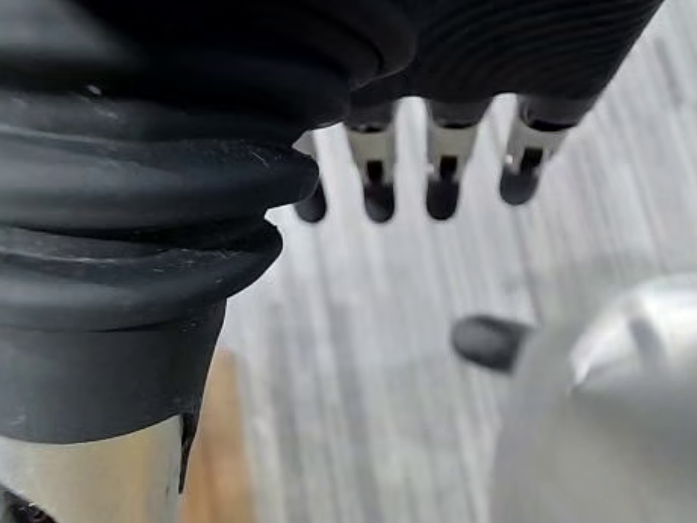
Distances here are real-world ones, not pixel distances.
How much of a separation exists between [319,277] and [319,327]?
0.070 meters

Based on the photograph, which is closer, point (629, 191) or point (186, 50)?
point (186, 50)

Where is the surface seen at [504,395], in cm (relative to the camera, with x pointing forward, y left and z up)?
(54.9, -19.3, -16.6)

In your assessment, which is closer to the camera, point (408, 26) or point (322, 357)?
point (408, 26)

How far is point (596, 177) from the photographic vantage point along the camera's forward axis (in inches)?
21.79

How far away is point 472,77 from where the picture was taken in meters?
0.091

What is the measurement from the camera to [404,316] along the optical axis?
0.603m

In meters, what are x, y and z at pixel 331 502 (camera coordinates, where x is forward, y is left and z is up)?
(0.610, 0.021, -0.325)

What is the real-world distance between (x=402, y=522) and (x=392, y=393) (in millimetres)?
161

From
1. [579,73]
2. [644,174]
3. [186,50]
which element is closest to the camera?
[186,50]

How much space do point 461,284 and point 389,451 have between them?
0.778 feet

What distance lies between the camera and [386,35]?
0.066m

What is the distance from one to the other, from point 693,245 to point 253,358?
589mm

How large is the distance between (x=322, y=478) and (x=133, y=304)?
2.080 ft

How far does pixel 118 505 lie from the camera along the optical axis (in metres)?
0.067

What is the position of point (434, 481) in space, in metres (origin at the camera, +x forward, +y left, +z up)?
(0.564, -0.110, -0.279)

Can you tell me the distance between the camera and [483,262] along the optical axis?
57.9 cm

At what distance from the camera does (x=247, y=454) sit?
665 millimetres

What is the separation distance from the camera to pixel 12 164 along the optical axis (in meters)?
0.048

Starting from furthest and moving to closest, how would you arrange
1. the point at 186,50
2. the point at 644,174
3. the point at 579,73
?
the point at 644,174 > the point at 579,73 > the point at 186,50

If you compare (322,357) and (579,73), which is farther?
(322,357)

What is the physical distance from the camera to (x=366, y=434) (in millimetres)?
603

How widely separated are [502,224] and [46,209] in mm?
578
